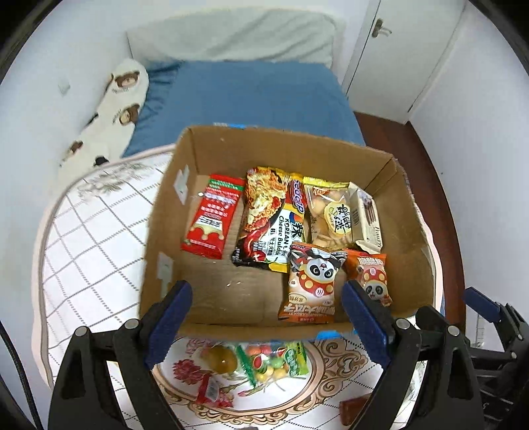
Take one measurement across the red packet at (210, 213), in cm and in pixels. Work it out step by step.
Actual span ≈ 5.4 cm
Edges: (197, 209), (231, 220)
Apparent span = sqrt((231 - 197)^2 + (220 - 209)^2) = 36 px
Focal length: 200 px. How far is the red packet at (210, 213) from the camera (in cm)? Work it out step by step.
Distance = focal length * actual span / apparent span = 200 * 5.4 / 36 = 30.0 cm
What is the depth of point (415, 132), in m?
1.547
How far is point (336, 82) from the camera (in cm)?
104.1
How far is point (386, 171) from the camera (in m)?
0.294
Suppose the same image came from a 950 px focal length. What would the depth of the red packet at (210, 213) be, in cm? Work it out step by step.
Distance = focal length * actual span / apparent span = 950 * 5.4 / 36 = 142.5 cm
